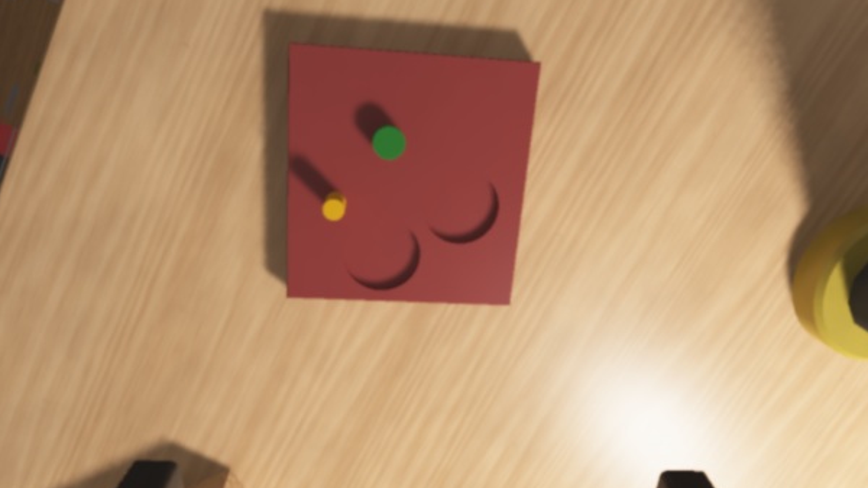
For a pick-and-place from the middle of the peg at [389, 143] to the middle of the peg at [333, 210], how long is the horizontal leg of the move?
Roughly 0.040m.
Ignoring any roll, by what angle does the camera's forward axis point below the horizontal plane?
Roughly 71 deg.
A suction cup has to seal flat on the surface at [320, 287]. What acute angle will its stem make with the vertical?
Roughly 0 deg.
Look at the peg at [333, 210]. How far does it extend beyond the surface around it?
Roughly 0.016m.
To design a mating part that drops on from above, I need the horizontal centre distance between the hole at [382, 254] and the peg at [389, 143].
Roughly 0.058m.
